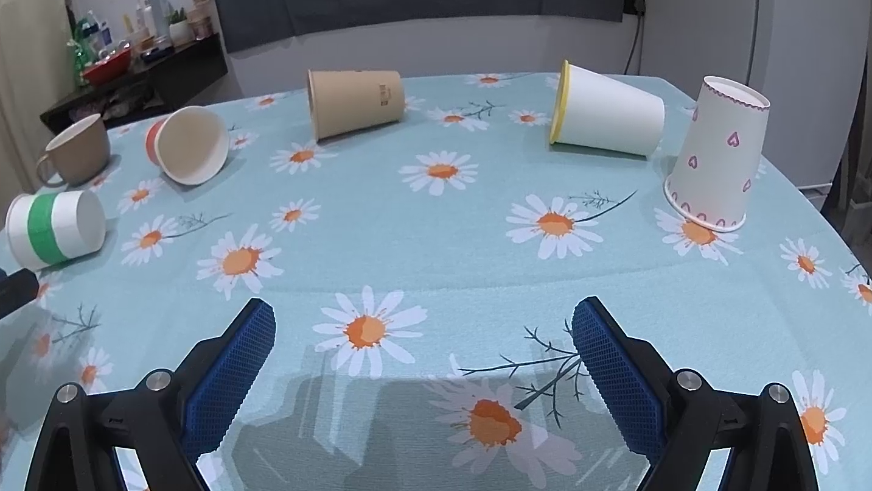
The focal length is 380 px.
Input: What gripper opening do I need for the brown cup near (356, 104)? Reply in plain English.
Output: Roughly 58 millimetres.
Input: Of the brown cup near (356, 104) and the yellow-rimmed white cup near (609, 124), which one is farther from the camera? Reply in plain English.
Output: The brown cup, I'd say.
Input: What distance is the orange-banded cup near (189, 145) from the camera at? Reply in plain English.
Output: Roughly 300 millimetres.
